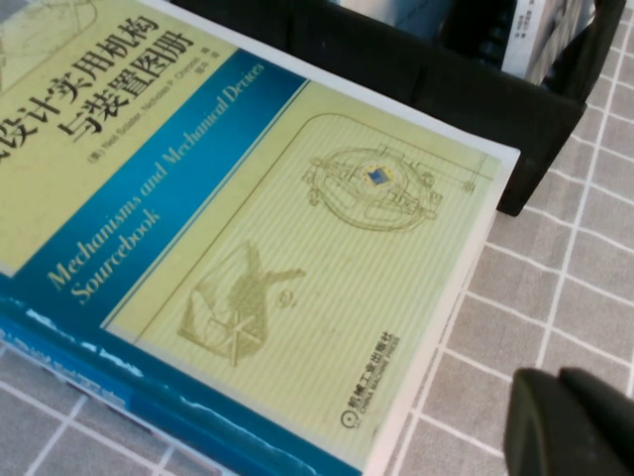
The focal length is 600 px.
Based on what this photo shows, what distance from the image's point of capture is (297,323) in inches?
9.89

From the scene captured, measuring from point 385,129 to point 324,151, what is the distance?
3.8cm

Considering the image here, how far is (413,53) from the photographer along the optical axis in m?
0.325

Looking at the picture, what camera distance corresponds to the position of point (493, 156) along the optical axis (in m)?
0.314

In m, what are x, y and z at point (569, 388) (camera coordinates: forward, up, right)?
(0.104, -0.024, 0.044)

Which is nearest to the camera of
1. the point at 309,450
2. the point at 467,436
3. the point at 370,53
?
the point at 309,450

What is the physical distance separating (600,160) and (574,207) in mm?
53

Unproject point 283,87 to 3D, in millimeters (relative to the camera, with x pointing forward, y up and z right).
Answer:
(323, 88, -17)

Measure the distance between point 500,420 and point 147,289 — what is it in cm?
18.5

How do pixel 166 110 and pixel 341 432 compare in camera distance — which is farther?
pixel 166 110

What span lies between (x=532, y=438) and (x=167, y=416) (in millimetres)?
166

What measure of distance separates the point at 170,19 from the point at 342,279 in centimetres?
18.9

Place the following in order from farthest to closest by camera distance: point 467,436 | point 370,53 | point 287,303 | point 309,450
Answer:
1. point 370,53
2. point 467,436
3. point 287,303
4. point 309,450

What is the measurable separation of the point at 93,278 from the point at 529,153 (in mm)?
236

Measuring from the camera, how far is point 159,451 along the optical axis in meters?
0.274

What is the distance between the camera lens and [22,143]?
0.281 metres

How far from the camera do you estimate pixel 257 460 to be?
0.737 feet

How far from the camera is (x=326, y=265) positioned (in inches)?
10.52

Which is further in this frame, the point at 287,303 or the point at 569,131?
the point at 569,131

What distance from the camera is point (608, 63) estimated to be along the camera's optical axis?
47.6 cm

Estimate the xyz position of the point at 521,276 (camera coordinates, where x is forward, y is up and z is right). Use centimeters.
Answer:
(35.3, -1.5, 12.1)

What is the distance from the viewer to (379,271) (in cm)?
26.9

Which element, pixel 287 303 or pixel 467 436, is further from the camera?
pixel 467 436
